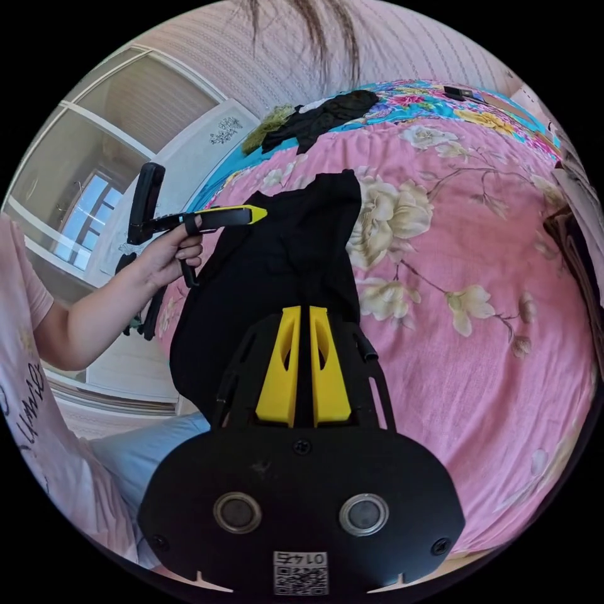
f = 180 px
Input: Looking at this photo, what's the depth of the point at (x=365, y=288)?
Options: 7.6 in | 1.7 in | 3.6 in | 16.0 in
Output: 7.6 in
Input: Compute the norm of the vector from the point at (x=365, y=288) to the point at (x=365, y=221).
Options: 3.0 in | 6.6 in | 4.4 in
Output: 4.4 in
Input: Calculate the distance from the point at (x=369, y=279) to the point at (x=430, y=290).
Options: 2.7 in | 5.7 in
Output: 2.7 in
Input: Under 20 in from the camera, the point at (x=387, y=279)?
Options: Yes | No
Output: Yes
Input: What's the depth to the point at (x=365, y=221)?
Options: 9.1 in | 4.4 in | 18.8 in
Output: 9.1 in
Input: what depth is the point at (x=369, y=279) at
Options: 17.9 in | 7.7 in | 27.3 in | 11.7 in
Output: 7.7 in
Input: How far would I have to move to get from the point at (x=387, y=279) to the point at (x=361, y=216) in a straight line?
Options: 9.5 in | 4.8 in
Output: 4.8 in
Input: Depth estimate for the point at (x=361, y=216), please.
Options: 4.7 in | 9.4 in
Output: 9.4 in
